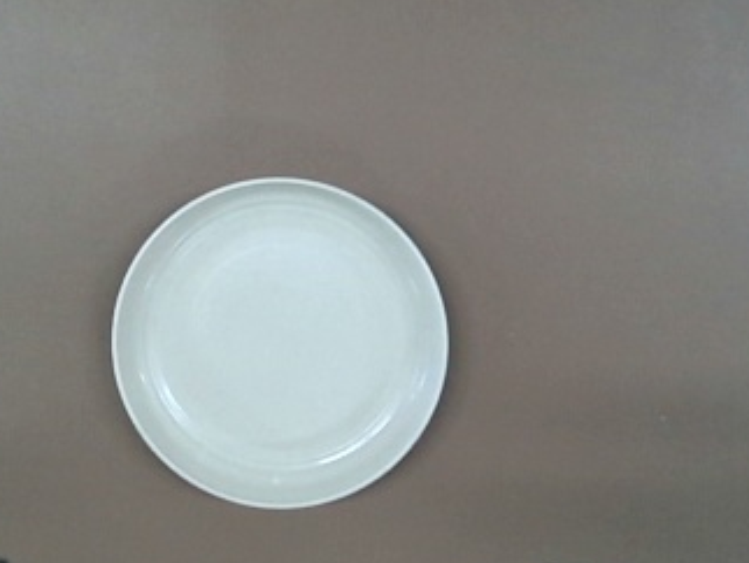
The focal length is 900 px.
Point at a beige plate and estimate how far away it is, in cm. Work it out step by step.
Pixel: (280, 343)
Edges: (112, 344), (450, 344)
Apparent size = 450 - 112 = 338 px
True size: about 20.1 cm
Distance = focal length * true size / apparent size = 900 * 20.1 / 338 = 53.5 cm
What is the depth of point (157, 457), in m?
0.566
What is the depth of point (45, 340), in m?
0.559
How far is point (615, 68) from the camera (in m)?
0.541
